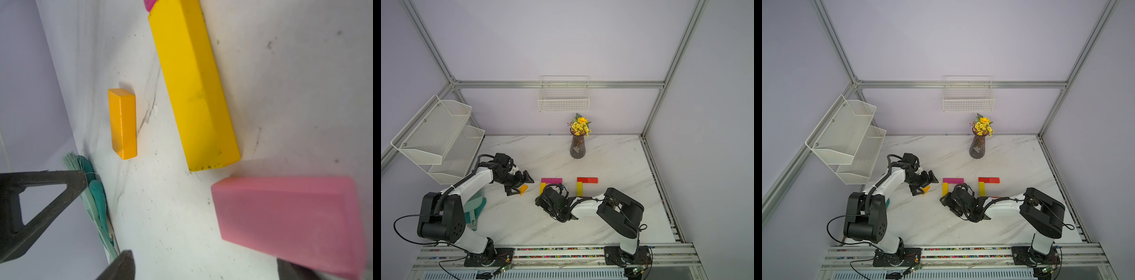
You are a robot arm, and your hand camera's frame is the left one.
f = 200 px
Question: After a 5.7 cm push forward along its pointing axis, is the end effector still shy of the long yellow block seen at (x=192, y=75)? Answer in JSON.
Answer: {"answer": false}

